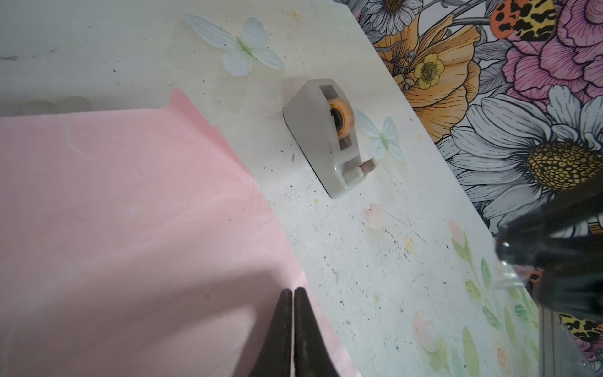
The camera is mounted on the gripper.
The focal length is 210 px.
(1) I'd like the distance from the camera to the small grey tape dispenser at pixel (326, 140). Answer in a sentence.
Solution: The small grey tape dispenser at pixel (326, 140) has a depth from the camera of 22.0 cm.
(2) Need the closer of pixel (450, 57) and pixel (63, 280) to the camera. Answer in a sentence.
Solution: In this photo, of pixel (450, 57) and pixel (63, 280), the one closer to the camera is pixel (63, 280).
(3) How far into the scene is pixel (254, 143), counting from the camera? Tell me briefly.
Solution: The depth of pixel (254, 143) is 21.7 cm.
